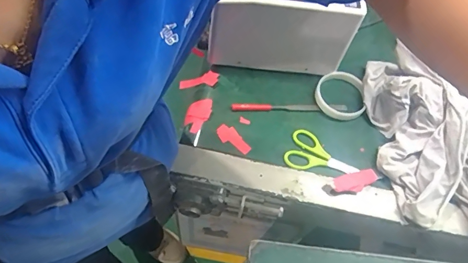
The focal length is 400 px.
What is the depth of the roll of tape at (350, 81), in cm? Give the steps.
Edge pixels: (314, 95), (363, 95)
Actual size ~ 7.9 cm
Size in the image = 363 - 314 = 49 px
Depth = focal length * actual size / size in the image = 400 * 7.9 / 49 = 64.5 cm
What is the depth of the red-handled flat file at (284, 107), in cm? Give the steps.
Edge pixels: (230, 107), (347, 107)
Actual size ~ 18.1 cm
Size in the image = 347 - 230 = 117 px
Depth = focal length * actual size / size in the image = 400 * 18.1 / 117 = 61.9 cm
